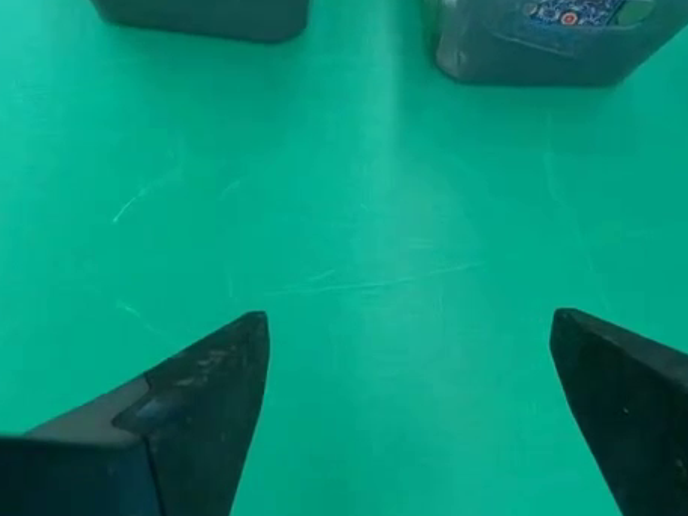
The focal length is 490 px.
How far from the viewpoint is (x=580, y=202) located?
26.3 centimetres

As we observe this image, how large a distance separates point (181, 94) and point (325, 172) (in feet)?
0.303

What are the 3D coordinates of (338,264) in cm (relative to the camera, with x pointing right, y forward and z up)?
(-0.2, 24.6, -0.3)

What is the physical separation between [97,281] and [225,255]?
0.061 meters

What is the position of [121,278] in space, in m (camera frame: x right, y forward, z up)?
(-0.107, 0.238, -0.010)

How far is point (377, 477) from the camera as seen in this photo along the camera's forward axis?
0.216 metres

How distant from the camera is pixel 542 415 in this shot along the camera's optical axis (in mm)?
228

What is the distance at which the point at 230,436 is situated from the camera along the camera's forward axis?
0.084 meters

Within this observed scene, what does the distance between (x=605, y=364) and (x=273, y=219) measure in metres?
0.190

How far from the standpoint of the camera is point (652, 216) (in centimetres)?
26.3

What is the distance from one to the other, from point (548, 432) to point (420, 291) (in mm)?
88

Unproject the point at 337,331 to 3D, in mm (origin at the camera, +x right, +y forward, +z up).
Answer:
(-3, 235, -35)

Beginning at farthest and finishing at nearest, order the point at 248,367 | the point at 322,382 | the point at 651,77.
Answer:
the point at 651,77 > the point at 322,382 > the point at 248,367

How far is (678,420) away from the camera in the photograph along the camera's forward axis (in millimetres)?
68

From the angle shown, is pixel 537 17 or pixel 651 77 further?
pixel 651 77

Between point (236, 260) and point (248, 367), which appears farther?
point (236, 260)

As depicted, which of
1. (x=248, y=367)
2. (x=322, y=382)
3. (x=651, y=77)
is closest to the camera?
(x=248, y=367)

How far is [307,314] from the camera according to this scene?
237 millimetres

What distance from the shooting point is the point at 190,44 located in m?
0.282

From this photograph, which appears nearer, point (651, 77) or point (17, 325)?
point (17, 325)

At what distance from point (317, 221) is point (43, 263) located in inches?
5.29

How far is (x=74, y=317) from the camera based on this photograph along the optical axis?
231 mm

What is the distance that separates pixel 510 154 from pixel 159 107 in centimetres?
19.6
